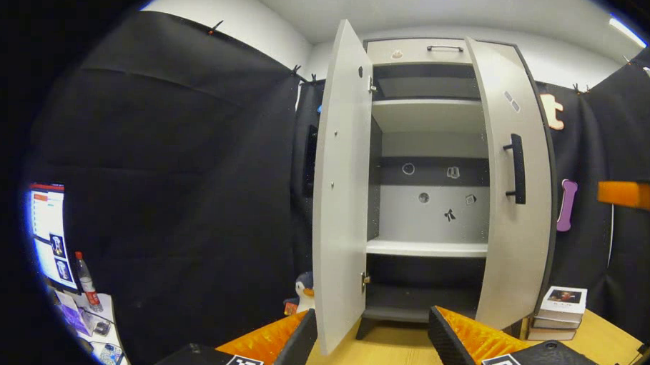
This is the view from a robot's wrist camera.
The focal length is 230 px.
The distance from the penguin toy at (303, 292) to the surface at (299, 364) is 60.5 cm.
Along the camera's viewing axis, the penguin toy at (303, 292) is 62.9 cm out.
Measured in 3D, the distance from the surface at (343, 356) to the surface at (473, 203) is 67.1 cm.
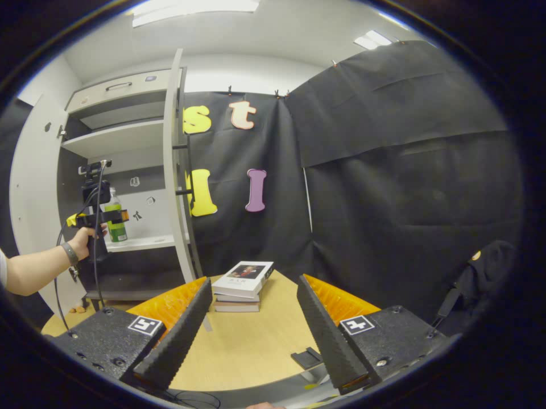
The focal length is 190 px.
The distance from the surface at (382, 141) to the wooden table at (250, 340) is 104.1 cm.
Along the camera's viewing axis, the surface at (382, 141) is 70.0 cm out.
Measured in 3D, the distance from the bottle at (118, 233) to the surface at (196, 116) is 94.3 cm.
